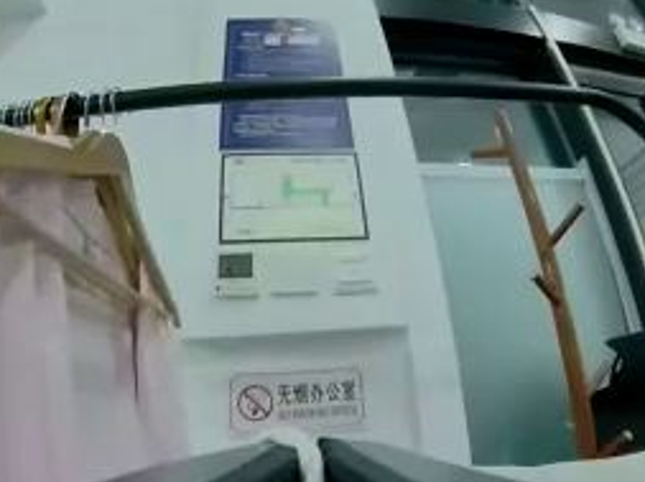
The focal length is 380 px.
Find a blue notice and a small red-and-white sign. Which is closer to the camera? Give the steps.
Blue notice: pixel (281, 123), depth ≈ 85.4 cm
Small red-and-white sign: pixel (297, 404), depth ≈ 69.3 cm
Comparison: 69.3 < 85.4
Closer to the camera: small red-and-white sign
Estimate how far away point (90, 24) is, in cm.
97.8
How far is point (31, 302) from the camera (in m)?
0.211
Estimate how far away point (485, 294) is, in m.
1.161
